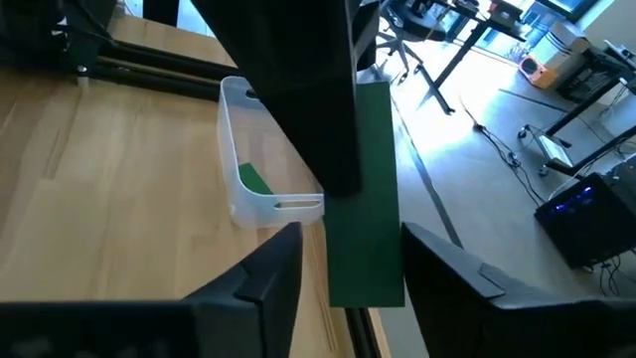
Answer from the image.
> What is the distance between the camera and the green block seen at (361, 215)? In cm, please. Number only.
10.3
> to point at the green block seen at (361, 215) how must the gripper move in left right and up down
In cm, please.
0.1 to the right, 0.9 up
